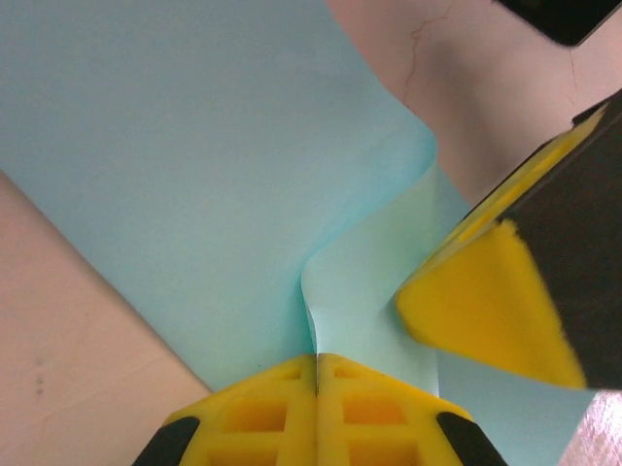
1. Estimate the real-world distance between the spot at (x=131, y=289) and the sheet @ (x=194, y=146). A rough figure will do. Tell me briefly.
Somewhere around 4 cm.
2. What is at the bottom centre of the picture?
Yellow gripper fingers
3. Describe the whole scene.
A light-blue sheet, which looks like paper, lies across a pale surface, with a fold pinched between two yellow gripper fingers. On the right, a black and yellow object is over part of the sheet. Another dark object is partly visible in the top right corner.
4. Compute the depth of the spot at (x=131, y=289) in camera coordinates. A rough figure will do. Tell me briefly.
The depth is 8 cm.
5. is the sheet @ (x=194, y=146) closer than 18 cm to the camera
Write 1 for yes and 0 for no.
1
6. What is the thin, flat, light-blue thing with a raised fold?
It is a sheet that looks like paper.
